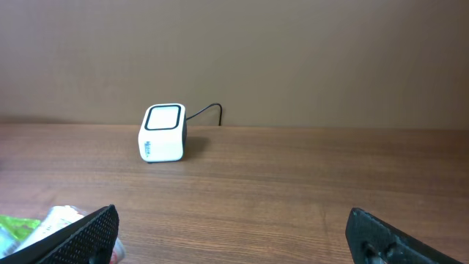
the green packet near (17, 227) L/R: left
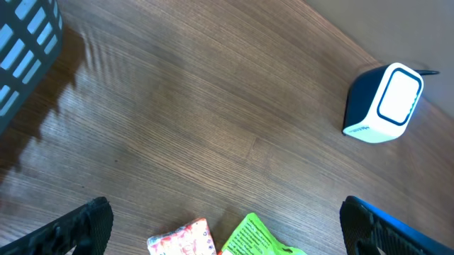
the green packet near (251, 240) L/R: right
